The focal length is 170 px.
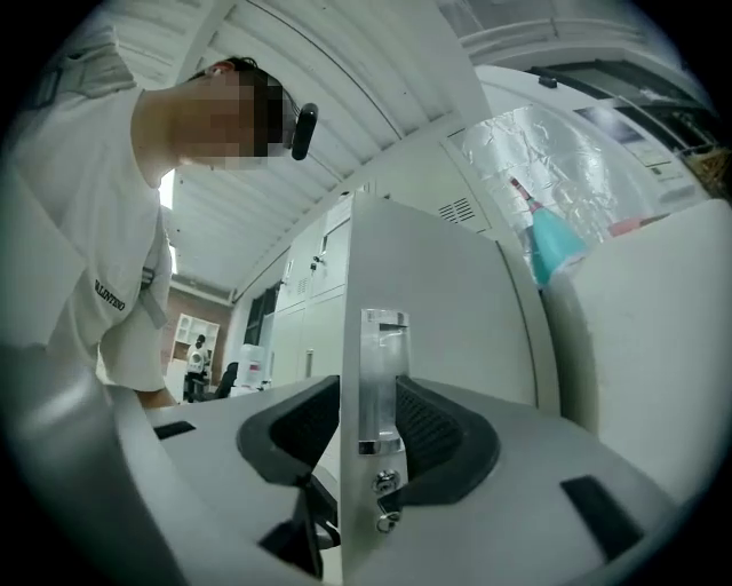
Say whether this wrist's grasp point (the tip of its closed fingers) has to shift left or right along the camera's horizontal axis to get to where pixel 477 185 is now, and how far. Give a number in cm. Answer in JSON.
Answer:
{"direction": "right", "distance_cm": 25.0}

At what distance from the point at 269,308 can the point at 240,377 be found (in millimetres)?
1785

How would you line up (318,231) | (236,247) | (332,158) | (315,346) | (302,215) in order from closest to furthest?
(315,346)
(318,231)
(332,158)
(302,215)
(236,247)

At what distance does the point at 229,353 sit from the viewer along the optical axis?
3.14 metres

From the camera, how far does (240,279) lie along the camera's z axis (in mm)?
3408

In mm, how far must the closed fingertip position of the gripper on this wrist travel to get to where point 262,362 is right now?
2020

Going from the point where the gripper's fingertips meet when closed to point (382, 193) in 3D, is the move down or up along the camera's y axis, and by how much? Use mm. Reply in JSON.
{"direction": "up", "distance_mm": 367}

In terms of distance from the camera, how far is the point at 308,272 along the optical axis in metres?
0.66

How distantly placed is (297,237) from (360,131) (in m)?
1.14

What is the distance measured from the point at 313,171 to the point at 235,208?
118.8 cm

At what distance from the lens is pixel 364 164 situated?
1.44 m

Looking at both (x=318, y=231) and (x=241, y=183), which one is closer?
(x=318, y=231)

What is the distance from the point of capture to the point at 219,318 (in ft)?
11.75

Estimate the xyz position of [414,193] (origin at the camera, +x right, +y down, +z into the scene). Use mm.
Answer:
(129, -262, 423)

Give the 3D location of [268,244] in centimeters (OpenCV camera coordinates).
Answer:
(-153.8, -72.7, 243.9)

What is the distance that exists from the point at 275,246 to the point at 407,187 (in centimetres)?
255.0

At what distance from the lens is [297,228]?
2.03 metres

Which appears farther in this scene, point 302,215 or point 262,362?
point 302,215

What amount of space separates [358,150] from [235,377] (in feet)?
10.02

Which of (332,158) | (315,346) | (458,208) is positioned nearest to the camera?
(458,208)

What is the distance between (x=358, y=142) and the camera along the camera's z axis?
125.0 centimetres

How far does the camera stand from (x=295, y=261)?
2.612ft

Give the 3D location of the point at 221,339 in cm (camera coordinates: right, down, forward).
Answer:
(-363.9, 121.3, 349.3)

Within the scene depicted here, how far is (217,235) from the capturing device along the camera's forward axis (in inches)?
83.54

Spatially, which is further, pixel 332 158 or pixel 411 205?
pixel 332 158

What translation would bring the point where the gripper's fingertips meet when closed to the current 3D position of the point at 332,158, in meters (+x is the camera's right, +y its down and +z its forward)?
(-0.318, -1.300, 1.273)

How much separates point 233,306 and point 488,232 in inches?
207.59
